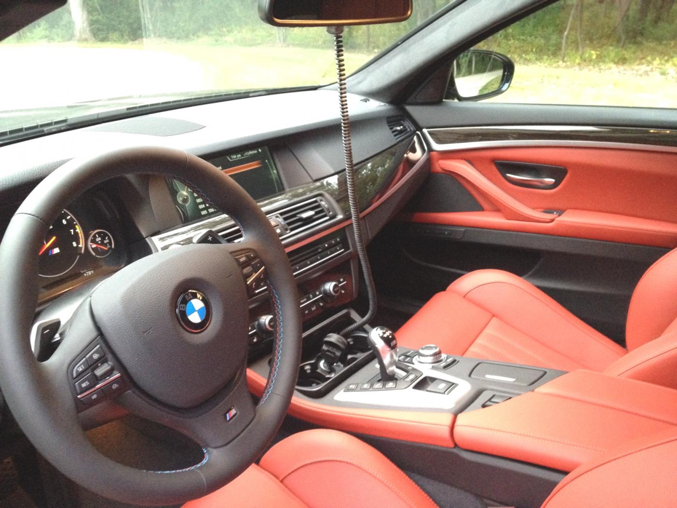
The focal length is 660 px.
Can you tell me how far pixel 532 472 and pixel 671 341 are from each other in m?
0.41

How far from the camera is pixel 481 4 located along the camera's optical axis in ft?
7.31

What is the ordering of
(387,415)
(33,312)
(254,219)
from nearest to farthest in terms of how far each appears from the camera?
(33,312)
(254,219)
(387,415)

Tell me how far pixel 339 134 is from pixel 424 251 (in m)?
0.75

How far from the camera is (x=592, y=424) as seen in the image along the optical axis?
3.76 feet

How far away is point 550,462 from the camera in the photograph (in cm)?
112

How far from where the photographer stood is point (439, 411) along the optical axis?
4.51 ft

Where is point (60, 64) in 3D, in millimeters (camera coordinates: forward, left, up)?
(1669, 704, 480)

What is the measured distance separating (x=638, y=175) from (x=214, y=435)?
1.86 meters

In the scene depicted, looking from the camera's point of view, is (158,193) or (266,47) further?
(266,47)

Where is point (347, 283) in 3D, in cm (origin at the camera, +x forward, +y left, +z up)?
(212, -3, -10)

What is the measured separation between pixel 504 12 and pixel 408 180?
69 cm

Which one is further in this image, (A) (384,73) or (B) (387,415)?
(A) (384,73)

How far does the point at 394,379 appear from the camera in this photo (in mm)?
1581

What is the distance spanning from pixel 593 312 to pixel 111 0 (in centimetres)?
194

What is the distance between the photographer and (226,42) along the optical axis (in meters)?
2.15

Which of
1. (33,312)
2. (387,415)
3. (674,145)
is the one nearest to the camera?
(33,312)

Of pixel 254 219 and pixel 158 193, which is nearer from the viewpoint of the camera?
pixel 254 219

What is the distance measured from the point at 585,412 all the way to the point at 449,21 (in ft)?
5.27

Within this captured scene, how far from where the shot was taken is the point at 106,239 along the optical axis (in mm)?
1483

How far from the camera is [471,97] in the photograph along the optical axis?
271 cm

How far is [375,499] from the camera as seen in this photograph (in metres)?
1.17

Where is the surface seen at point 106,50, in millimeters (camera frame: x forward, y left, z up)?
(1795, 633, 554)
